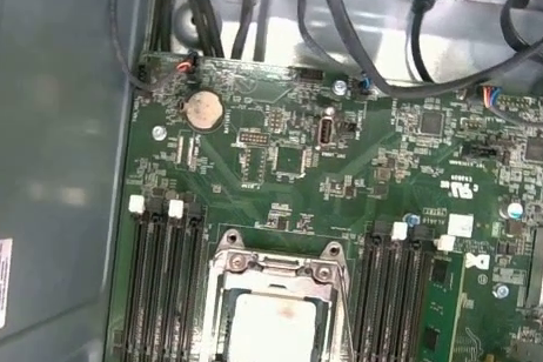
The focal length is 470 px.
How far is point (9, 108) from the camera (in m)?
0.14
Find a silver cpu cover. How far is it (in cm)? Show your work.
Pixel: (274, 304)
Edges: (205, 320), (343, 335)
Size in pixels = sqrt((343 - 205)**2 + (335 - 320)**2) = 139 px
Physical size ~ 7.5 cm
Depth = focal length * physical size / size in pixels = 470 * 7.5 / 139 = 25.4 cm
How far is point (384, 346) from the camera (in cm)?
25.3
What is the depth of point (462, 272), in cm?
21.9
